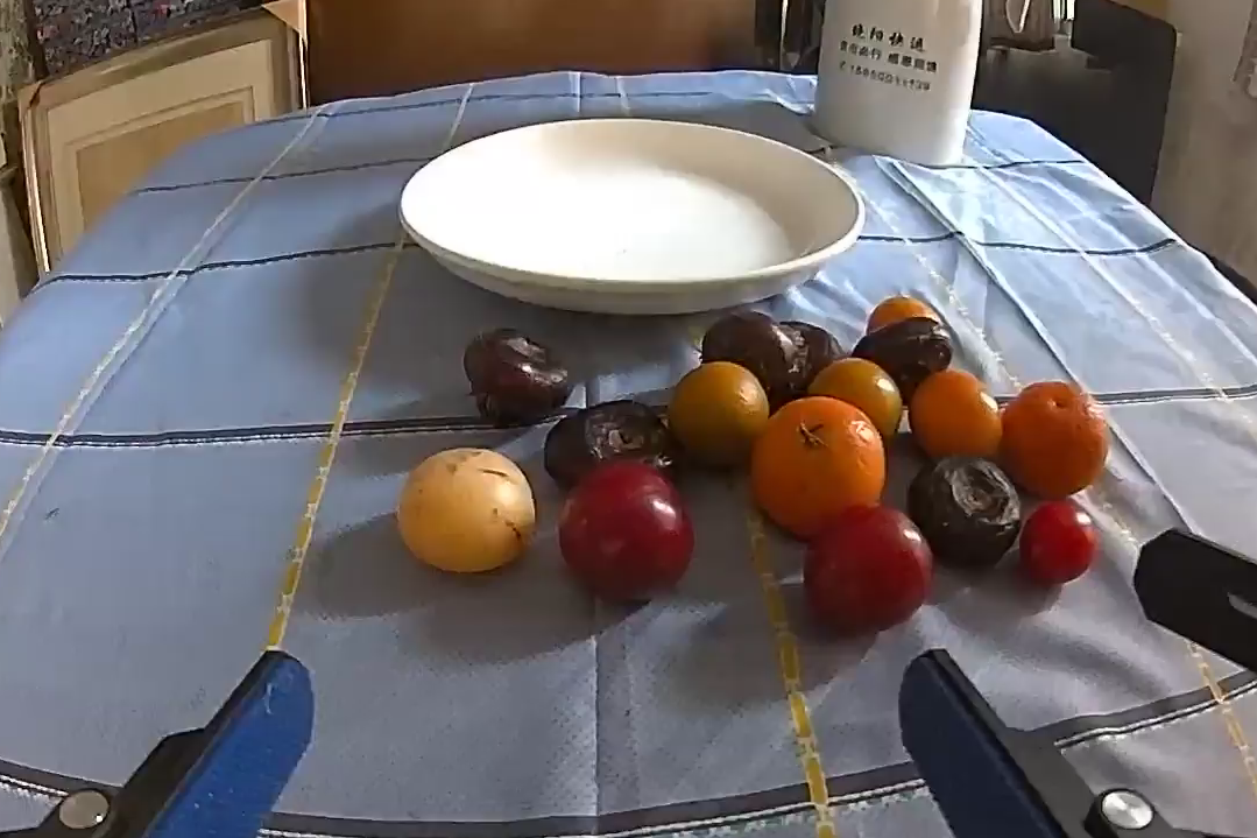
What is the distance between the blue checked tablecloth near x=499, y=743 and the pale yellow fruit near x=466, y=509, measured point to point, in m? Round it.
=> about 0.07m
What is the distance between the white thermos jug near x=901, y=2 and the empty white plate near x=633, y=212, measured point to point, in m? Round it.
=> about 0.31m
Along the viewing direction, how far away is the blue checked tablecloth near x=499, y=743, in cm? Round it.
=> about 18cm
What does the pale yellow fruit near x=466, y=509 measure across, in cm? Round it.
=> about 4cm
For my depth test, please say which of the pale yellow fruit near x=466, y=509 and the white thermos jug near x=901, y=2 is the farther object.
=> the white thermos jug
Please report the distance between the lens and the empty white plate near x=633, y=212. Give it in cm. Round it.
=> about 42cm
